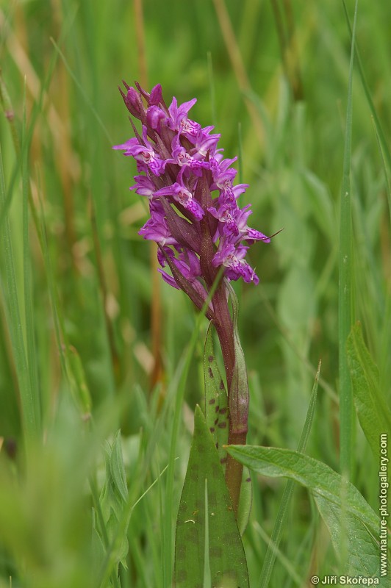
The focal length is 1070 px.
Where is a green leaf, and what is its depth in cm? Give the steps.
Pixel: (221, 422)
Endpoints: (209, 324), (245, 530)
Size in the image = √((245 - 209)² + (530 - 324)²) = 209 px
Real size ≈ 6.5 cm
Distance = focal length × real size / size in the image = 1070 × 6.5 / 209 = 33.3 cm
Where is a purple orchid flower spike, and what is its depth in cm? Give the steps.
Pixel: (192, 220)
Endpoints: (157, 85), (237, 508)
Size in the image = √((237 - 157)² + (508 - 85)²) = 430 px
Real size ≈ 13.4 cm
Distance = focal length × real size / size in the image = 1070 × 13.4 / 430 = 33.3 cm
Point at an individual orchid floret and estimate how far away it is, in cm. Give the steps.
Pixel: (182, 198)
Endpoints: (164, 187), (203, 213)
Size in the image = √((203 - 164)² + (213 - 187)²) = 47 px
Real size ≈ 1.4 cm
Distance = focal length × real size / size in the image = 1070 × 1.4 / 47 = 31.9 cm
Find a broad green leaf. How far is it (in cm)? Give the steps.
Pixel: (241, 408)
Endpoints: (228, 282), (243, 531)
Size in the image = √((243 - 228)² + (531 - 282)²) = 249 px
Real size ≈ 7.6 cm
Distance = focal length × real size / size in the image = 1070 × 7.6 / 249 = 32.7 cm
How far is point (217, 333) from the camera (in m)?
0.340
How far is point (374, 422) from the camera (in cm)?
32.5
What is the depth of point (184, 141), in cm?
33.3
